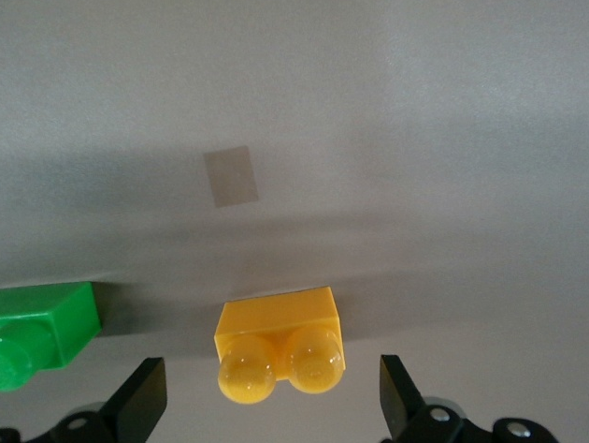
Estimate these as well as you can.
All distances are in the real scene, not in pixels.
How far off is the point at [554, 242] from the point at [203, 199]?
approximately 208 mm
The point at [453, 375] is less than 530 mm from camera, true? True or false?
true
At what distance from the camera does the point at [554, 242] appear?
approximately 214 mm
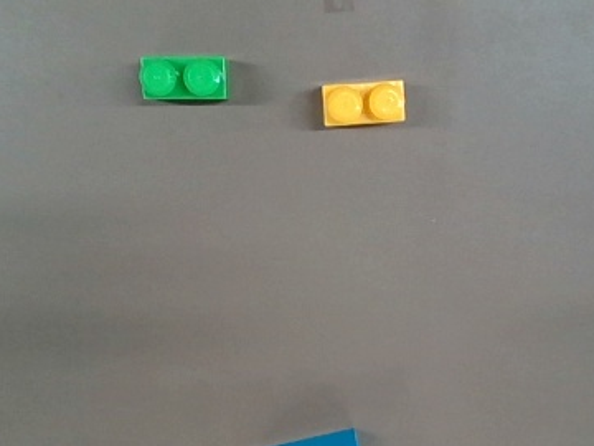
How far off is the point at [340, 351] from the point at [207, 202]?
approximately 177 mm
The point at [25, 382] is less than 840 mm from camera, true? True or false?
true
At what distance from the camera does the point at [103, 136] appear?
approximately 538 mm
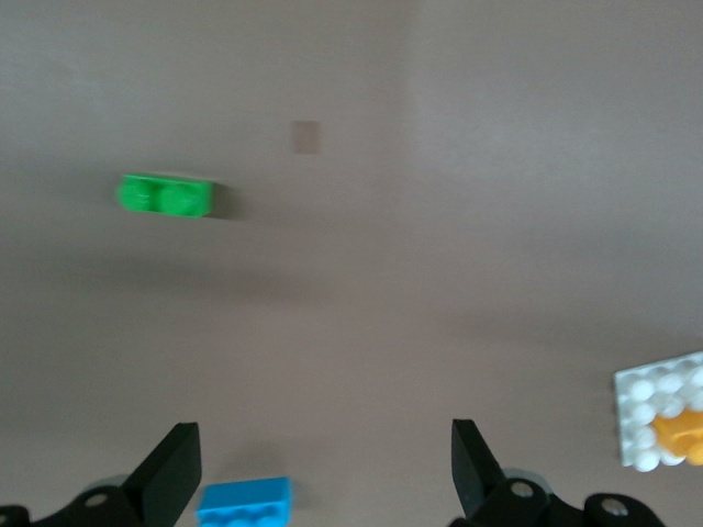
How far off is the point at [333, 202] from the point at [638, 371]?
approximately 389 mm
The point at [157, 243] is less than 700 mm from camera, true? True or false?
true
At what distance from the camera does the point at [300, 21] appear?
approximately 376 mm
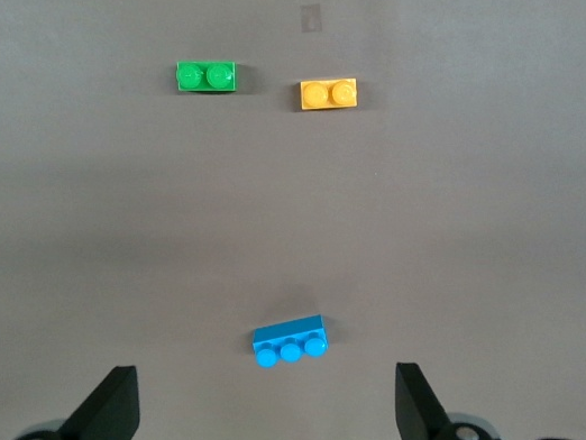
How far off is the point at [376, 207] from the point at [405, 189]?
approximately 44 mm
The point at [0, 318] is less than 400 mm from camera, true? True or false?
false
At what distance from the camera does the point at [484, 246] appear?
approximately 584 mm
